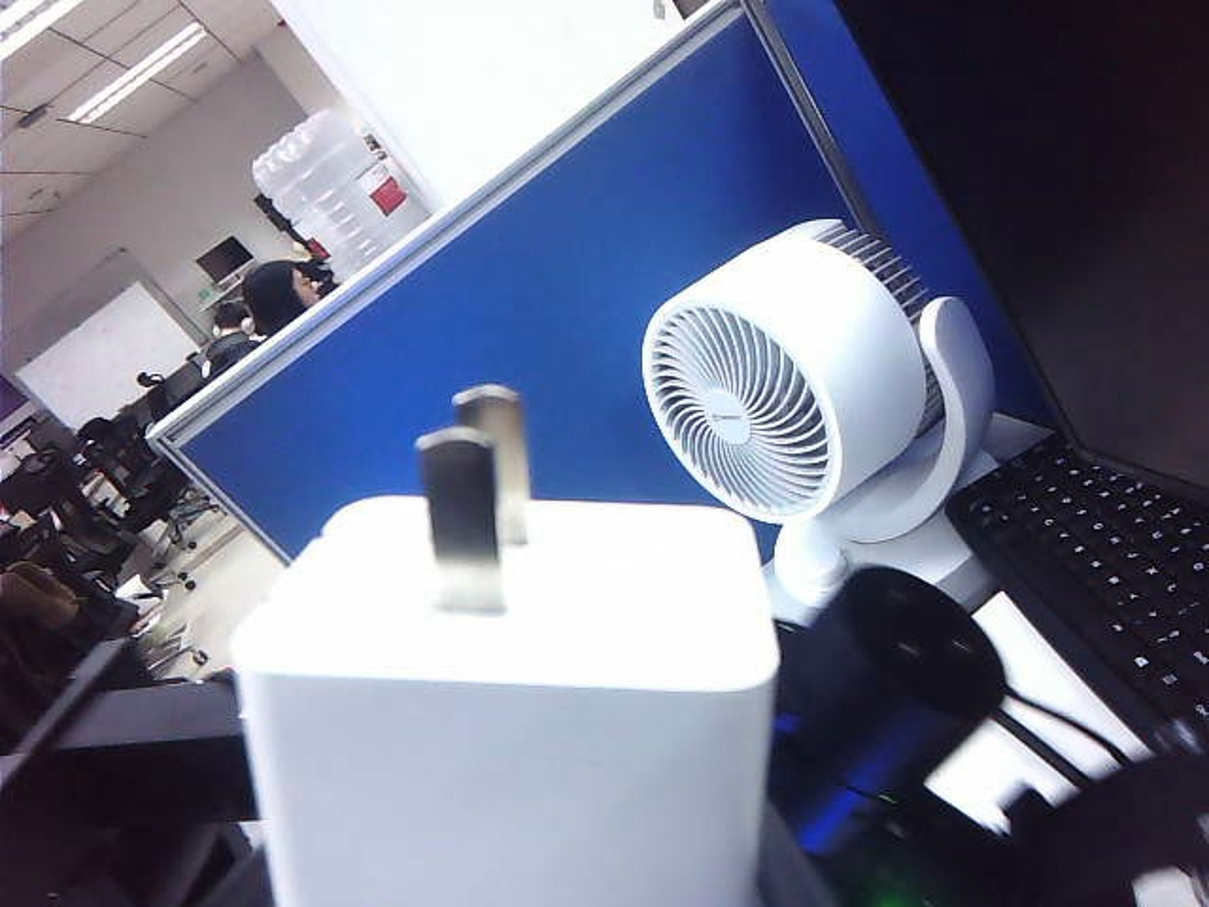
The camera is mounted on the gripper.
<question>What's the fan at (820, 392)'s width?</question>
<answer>8.7 inches.</answer>
